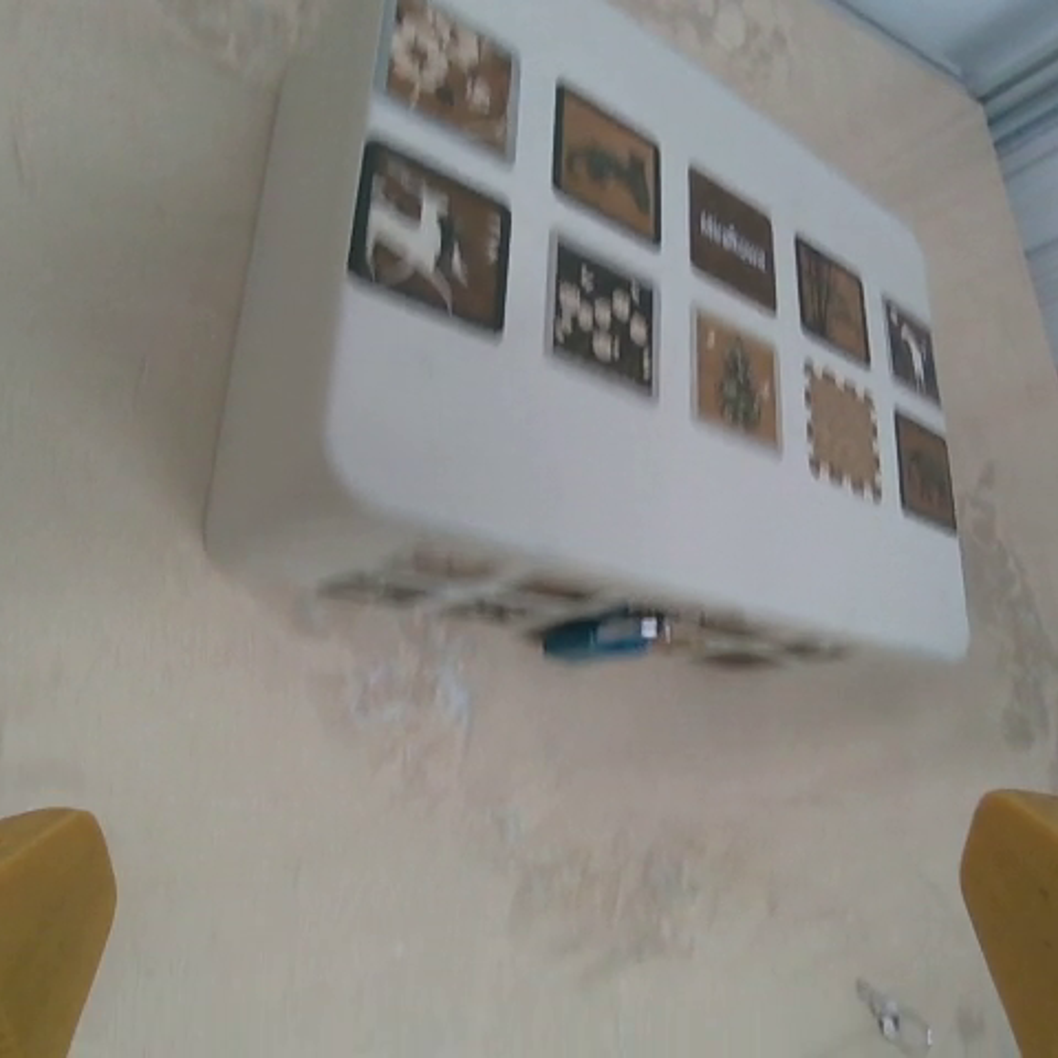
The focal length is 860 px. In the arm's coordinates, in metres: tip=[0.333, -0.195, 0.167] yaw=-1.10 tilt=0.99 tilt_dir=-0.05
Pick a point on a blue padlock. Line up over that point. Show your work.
Blue padlock: at (600, 635)
Going straight down, the gripper lands at: (150, 833)
Gap right in the picture ~ 0.113 m
Gap up in the picture ~ 0.058 m
Picture right, in the arm's axes = (cos(yaw), sin(yaw)) = (cos(-1.10), sin(-1.10)) = (0.454, -0.891)
Picture up, in the arm's axes = (-sin(yaw), cos(yaw)) = (0.891, 0.454)
Move = gap right * picture right + gap up * picture up = 0.113 * (0.454, -0.891) + 0.058 * (0.891, 0.454) = (0.103, -0.074) m
Target = tip + move = (0.333, -0.195) + (0.103, -0.074) = (0.436, -0.269) m
Length of the move = sqrt(0.103**2 + (-0.074)**2) = 0.127 m
Lined up already (within 0.02 m)? 0.127 >= 0.02, so no
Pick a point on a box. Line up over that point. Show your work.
Box: at (552, 461)
Going straight down, the gripper lands at: (150, 833)
Gap right in the picture ~ 0.054 m
Gap up in the picture ~ 0.082 m
Picture right, in the arm's axes = (cos(yaw), sin(yaw)) = (cos(-1.10), sin(-1.10)) = (0.454, -0.891)
Picture up, in the arm's axes = (-sin(yaw), cos(yaw)) = (0.891, 0.454)
Move = gap right * picture right + gap up * picture up = 0.054 * (0.454, -0.891) + 0.082 * (0.891, 0.454) = (0.098, -0.011) m
Target = tip + move = (0.333, -0.195) + (0.098, -0.011) = (0.431, -0.206) m
Length of the move = sqrt(0.098**2 + (-0.011)**2) = 0.099 m
Lined up already (within 0.02 m)? 0.099 >= 0.02, so no
